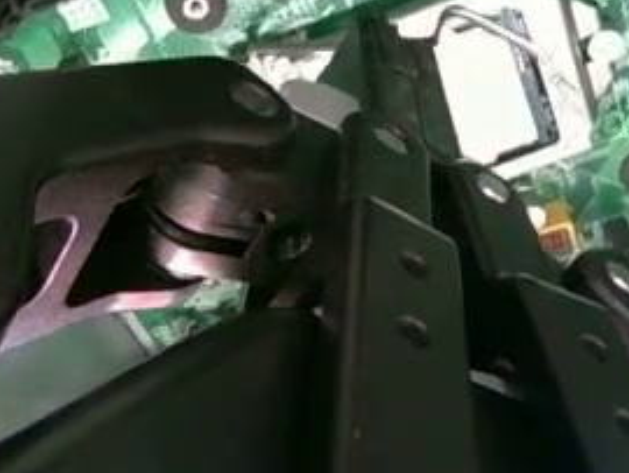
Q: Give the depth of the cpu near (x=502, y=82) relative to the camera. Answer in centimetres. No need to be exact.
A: About 18 cm
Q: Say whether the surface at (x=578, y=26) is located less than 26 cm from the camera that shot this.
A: Yep
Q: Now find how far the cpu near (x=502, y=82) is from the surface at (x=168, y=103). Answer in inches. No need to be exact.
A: About 4 in
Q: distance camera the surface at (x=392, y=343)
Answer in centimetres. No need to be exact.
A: About 8 cm
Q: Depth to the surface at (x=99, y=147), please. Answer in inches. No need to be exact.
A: About 4 in
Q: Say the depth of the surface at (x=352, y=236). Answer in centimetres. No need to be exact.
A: About 10 cm
